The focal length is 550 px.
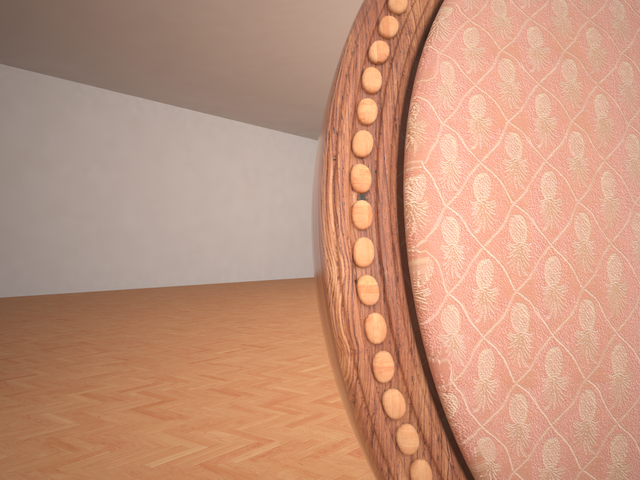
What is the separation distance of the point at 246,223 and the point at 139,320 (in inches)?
320

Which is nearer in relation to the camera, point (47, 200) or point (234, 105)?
point (47, 200)

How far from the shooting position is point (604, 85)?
222 millimetres

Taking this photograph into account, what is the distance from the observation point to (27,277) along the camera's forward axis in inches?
386

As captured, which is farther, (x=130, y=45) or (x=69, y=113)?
(x=69, y=113)

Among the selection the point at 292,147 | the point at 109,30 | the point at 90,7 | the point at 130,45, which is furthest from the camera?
the point at 292,147

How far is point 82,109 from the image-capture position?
10.6 meters

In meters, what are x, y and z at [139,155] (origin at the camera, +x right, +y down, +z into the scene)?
(-3.79, -1.90, 11.59)

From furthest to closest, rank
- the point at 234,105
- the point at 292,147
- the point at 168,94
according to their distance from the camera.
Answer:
the point at 292,147 > the point at 234,105 > the point at 168,94

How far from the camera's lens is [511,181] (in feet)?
0.68

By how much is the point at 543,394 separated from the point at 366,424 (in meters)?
0.07

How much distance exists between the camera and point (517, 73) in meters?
0.22

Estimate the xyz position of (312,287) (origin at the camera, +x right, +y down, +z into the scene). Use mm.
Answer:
(-162, 837, 11476)

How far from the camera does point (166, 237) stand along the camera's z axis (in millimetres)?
12098

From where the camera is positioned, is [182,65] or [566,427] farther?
[182,65]

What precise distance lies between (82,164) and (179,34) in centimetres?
373

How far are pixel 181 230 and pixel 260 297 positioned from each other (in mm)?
4177

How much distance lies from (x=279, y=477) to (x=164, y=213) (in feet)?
35.7

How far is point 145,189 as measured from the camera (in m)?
11.7

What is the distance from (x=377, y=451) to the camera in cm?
21

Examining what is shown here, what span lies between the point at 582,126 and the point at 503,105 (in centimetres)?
3

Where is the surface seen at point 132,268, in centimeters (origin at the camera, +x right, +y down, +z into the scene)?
(-386, 45, 1144)

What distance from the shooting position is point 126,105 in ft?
37.3
